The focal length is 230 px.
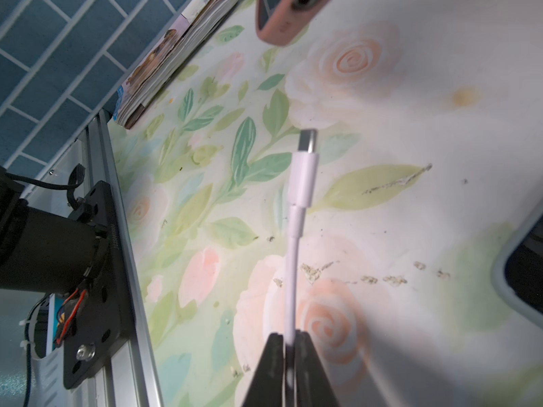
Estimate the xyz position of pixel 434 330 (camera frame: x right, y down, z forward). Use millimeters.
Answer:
(70, 51, 93)

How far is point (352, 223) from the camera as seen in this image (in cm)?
12.8

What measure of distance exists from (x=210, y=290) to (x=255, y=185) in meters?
0.078

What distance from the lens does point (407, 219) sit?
11.4cm

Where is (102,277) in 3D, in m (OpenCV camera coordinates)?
(-0.154, 0.063, 0.216)

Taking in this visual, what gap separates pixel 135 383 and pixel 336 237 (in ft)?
0.566

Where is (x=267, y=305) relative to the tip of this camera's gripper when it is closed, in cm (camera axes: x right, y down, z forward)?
(-0.7, 0.3, 4.2)

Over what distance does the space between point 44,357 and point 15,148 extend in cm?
37.3

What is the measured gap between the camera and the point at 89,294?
215 millimetres

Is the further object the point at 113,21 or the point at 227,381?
the point at 113,21

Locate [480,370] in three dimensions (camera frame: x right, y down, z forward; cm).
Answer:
(8.0, 6.0, 8.1)

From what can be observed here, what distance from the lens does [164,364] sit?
0.519 feet

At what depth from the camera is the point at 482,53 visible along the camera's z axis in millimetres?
127

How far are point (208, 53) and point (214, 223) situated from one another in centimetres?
24.1

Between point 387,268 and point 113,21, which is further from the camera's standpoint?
point 113,21

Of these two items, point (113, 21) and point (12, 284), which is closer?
point (12, 284)

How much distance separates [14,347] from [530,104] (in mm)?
487

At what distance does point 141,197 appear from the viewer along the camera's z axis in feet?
0.844

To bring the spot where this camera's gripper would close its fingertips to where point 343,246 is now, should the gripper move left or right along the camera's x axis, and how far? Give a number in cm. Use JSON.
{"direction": "right", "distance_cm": 3.5}

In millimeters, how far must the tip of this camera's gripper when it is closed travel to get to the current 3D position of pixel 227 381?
65

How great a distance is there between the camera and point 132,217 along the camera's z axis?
0.250 metres

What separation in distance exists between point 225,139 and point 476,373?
8.60 inches

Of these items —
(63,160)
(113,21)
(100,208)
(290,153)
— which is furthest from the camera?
(63,160)

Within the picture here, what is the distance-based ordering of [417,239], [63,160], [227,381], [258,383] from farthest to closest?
[63,160]
[227,381]
[417,239]
[258,383]

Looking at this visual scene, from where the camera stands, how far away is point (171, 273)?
0.619 ft

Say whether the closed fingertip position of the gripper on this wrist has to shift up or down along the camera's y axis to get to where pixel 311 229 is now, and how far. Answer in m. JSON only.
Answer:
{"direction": "up", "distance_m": 0.038}

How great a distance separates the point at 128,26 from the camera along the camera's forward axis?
0.409 meters
